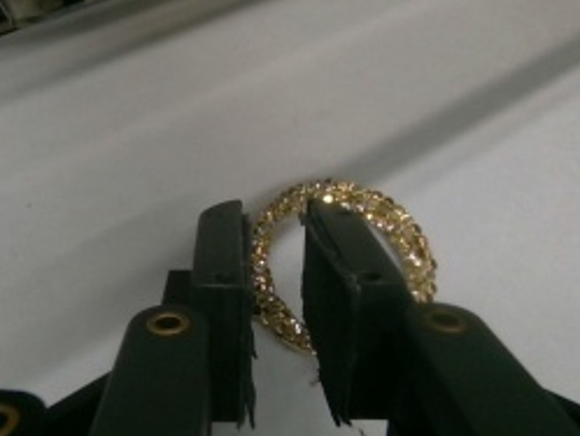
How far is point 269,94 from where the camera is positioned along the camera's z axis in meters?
0.146

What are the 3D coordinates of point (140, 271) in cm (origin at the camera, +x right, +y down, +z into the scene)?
(-3.5, 1.3, 11.6)

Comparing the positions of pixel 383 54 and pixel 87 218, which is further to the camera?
pixel 383 54

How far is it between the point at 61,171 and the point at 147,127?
26 millimetres

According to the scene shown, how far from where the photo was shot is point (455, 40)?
0.558 ft

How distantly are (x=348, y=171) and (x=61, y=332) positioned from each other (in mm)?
83

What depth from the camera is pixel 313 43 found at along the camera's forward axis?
15.8 cm

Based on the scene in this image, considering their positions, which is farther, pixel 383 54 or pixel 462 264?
pixel 383 54

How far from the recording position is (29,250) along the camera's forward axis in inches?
4.40

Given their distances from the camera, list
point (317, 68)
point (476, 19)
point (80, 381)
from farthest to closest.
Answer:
1. point (476, 19)
2. point (317, 68)
3. point (80, 381)

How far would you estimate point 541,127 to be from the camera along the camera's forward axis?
16.1cm

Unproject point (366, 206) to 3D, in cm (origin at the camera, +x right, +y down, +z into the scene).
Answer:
(1.8, -0.3, 12.3)

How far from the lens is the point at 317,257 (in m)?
0.087

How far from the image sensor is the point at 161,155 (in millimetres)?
130

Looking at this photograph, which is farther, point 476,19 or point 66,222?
point 476,19

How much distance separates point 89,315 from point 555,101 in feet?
0.492

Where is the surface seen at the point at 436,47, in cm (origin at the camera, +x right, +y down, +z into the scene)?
(4.6, -5.4, 16.7)

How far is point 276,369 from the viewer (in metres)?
0.112

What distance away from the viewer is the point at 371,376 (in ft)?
0.246

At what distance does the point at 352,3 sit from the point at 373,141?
54 millimetres

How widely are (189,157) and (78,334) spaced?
5.3cm

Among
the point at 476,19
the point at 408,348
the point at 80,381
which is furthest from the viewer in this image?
the point at 476,19

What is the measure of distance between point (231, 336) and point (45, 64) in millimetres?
105
